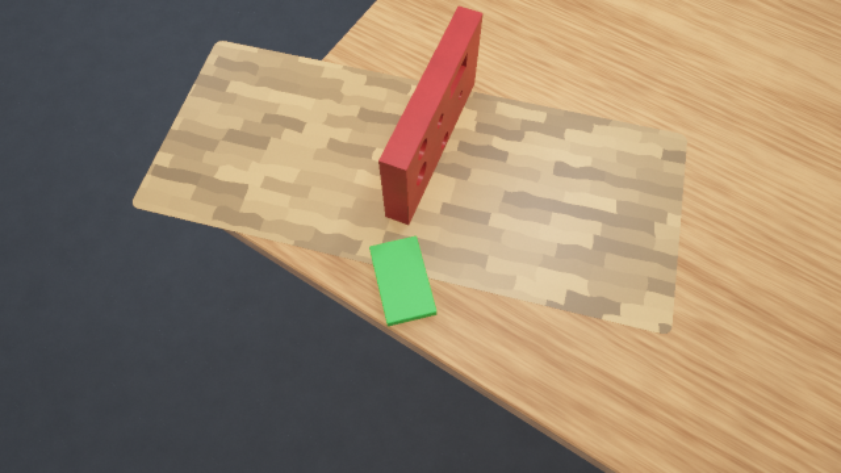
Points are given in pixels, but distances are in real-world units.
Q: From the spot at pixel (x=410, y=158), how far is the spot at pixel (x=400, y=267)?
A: 12.6 cm
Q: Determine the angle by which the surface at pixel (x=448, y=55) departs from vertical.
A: 90°
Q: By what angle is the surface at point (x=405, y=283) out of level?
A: 0°
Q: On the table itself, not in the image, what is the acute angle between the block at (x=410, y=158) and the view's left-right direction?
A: 68°
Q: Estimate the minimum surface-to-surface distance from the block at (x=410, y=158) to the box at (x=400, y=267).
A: 1.9 cm
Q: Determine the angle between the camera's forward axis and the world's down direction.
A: 25°
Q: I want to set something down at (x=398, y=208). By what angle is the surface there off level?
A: 90°
